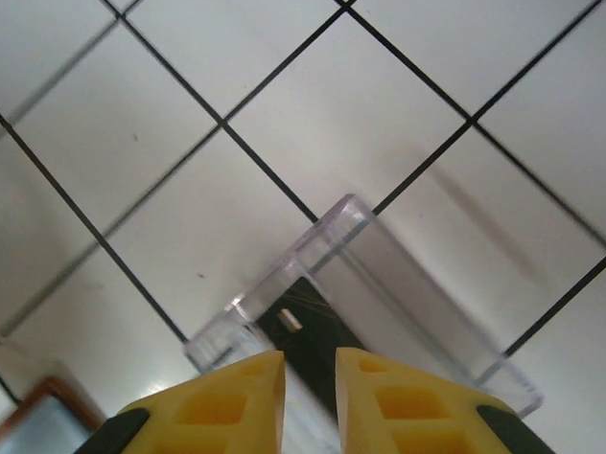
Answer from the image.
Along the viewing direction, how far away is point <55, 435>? 20.4 centimetres
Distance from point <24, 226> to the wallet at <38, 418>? 11.2 centimetres
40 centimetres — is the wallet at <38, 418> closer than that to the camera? yes
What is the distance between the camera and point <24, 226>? 23.0 centimetres
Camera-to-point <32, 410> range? 20.9 centimetres
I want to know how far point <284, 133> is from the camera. 21.9 centimetres
